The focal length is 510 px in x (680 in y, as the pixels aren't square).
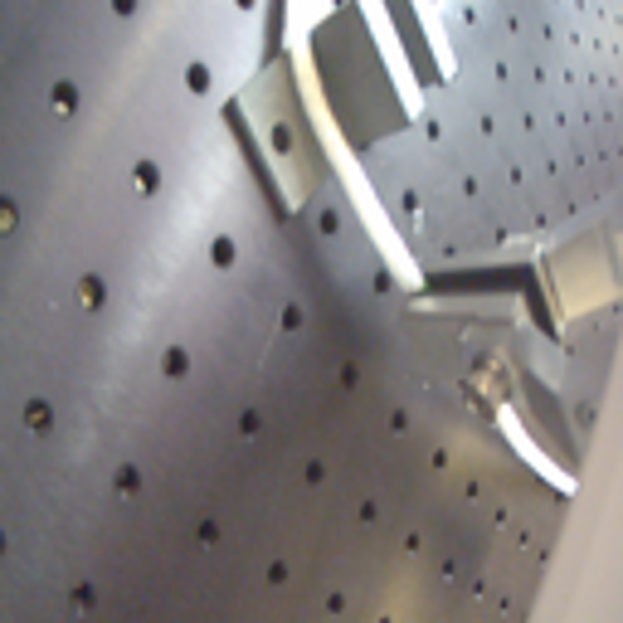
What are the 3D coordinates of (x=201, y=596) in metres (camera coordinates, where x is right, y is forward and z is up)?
(-0.031, 0.127, -0.057)

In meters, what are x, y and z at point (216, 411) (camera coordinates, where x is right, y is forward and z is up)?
(-0.026, 0.130, -0.019)

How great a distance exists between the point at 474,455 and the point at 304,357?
87mm

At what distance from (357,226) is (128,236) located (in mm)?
70

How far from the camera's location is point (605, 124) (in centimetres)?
26.7

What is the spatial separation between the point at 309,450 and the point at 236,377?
29 mm

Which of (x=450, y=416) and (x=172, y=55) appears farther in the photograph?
(x=450, y=416)

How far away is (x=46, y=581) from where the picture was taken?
0.340ft

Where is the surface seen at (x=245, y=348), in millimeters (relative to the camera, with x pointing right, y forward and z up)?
(-19, 135, -6)

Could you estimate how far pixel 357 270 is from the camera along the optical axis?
0.156 meters

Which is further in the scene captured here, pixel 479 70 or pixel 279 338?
pixel 479 70

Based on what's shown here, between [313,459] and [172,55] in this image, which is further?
[313,459]

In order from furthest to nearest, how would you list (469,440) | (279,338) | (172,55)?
(469,440) > (279,338) > (172,55)

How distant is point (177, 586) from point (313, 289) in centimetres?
7.3

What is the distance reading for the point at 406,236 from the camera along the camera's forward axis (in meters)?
0.168

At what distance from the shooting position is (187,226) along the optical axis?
0.408 feet

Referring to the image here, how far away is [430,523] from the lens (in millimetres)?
178

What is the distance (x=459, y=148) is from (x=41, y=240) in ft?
0.478

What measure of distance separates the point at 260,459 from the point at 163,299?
4.3 centimetres

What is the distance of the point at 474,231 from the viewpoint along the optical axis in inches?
7.48

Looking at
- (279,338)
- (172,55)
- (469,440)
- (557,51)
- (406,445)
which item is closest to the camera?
(172,55)

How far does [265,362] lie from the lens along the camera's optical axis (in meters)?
0.138

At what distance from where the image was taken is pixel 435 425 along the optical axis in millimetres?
178
